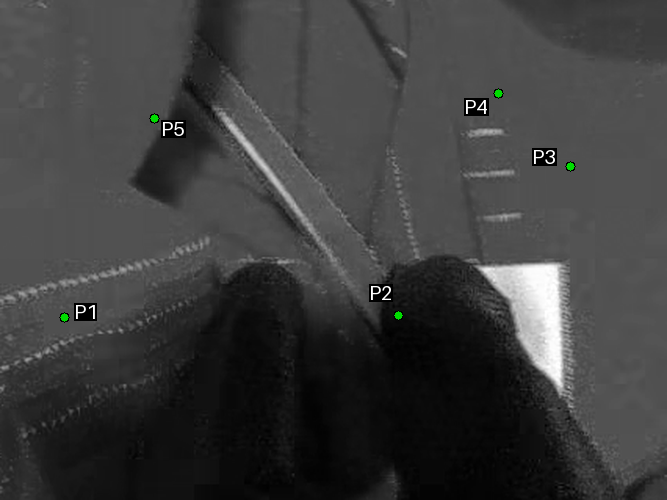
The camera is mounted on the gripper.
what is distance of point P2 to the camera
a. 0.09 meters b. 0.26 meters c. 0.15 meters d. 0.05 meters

a

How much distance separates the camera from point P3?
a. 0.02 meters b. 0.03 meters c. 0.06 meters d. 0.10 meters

d

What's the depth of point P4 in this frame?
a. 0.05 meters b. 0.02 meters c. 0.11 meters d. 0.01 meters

c

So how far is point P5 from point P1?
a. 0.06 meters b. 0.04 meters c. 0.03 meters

c

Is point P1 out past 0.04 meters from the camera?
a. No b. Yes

b

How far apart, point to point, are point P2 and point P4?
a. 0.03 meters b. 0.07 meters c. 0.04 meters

c

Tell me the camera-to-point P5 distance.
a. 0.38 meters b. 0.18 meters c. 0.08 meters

c

